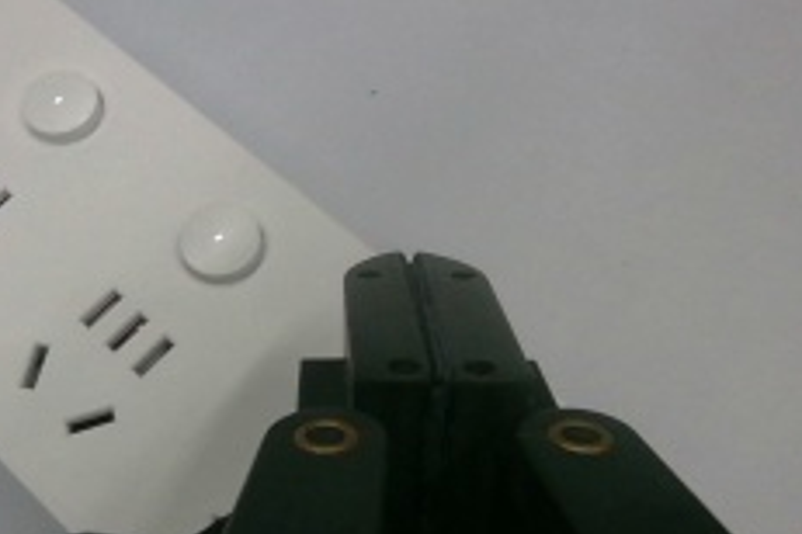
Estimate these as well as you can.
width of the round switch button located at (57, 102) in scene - 1.5cm
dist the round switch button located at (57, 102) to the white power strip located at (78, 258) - 3.2cm
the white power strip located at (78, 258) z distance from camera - 13.0cm
